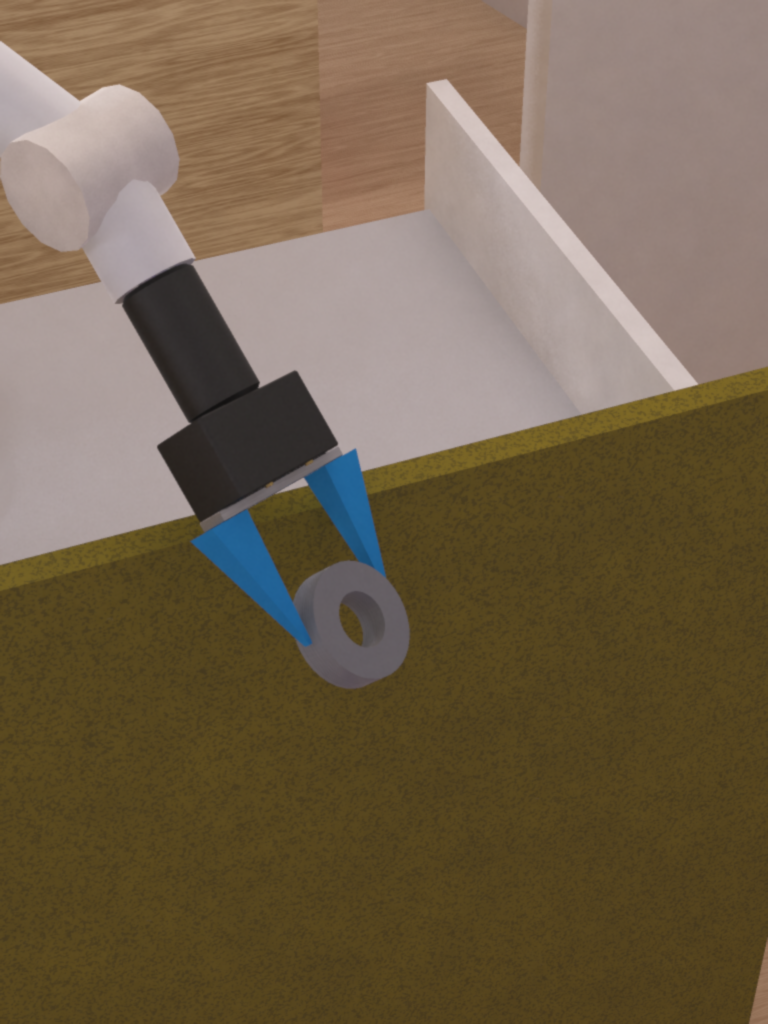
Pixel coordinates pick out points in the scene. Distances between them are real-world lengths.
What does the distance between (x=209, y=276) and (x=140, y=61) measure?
390 mm

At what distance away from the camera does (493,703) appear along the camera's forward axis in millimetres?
1295

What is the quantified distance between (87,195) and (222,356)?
0.109 meters

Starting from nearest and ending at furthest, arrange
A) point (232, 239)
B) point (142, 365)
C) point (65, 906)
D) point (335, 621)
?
point (335, 621) < point (65, 906) < point (142, 365) < point (232, 239)

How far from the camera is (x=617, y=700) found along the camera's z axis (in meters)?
1.343

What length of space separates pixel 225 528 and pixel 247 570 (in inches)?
0.97

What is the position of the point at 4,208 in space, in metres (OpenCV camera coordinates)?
(-0.407, -0.326, 2.140)

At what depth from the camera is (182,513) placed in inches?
62.01

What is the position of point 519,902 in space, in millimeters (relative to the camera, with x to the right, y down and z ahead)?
(99, 285, 1455)

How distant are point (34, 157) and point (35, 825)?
0.409 m

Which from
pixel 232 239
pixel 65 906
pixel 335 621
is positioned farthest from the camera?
pixel 232 239

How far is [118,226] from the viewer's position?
1050mm

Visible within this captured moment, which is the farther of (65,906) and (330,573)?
(65,906)

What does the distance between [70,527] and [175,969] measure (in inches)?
15.00

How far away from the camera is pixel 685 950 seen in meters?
1.589

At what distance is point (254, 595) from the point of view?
1.048 metres

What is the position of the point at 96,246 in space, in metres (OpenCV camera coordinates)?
(-0.152, -0.141, 1.057)

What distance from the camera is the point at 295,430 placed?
3.525 ft

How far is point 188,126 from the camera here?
216.2 cm

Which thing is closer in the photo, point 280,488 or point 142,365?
point 280,488

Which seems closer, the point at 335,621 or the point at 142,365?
the point at 335,621

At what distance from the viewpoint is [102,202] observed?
3.421 feet

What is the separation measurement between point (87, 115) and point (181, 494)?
1.882 ft
